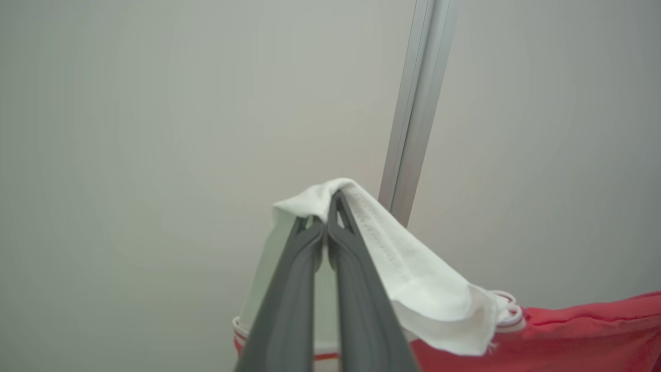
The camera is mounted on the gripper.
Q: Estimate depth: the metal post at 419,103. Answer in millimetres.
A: 402 millimetres
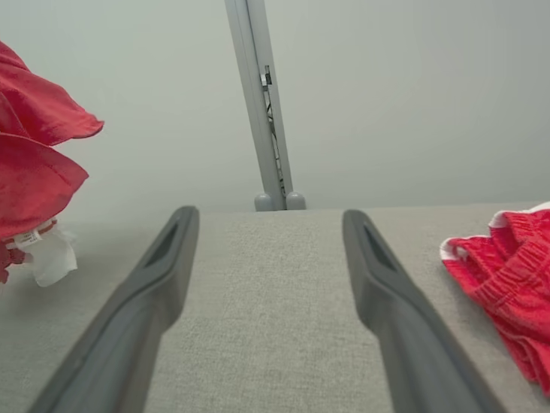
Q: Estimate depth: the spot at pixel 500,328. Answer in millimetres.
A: 232 millimetres
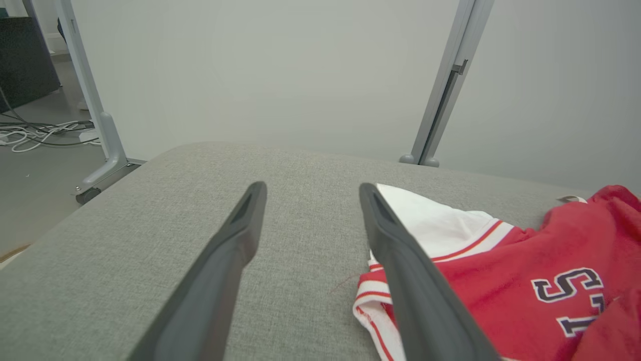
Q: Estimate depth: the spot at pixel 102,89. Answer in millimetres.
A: 768 millimetres
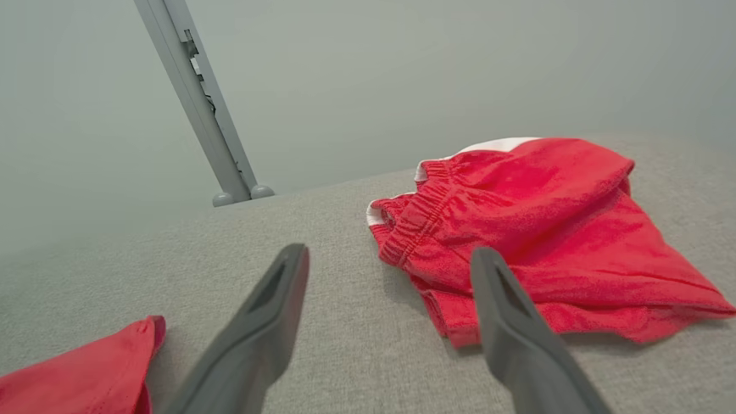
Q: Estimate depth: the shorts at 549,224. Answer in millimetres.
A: 210 millimetres
